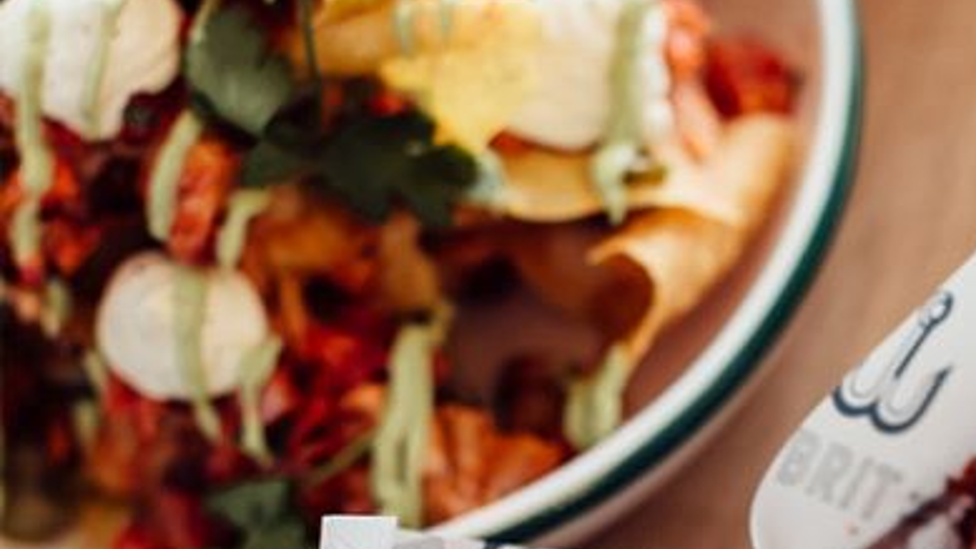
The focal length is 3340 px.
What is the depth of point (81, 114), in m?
0.61
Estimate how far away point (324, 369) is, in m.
0.65
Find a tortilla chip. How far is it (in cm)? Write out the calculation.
Location: (661, 244)
Opposite edges: (560, 309), (794, 144)
Size in pixels = √((794 - 560)² + (309 - 144)²) = 286 px
Actual size ≈ 5.7 cm
Depth = focal length · actual size / size in pixels = 3340 · 5.7 / 286 = 66.6 cm
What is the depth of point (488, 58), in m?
0.62
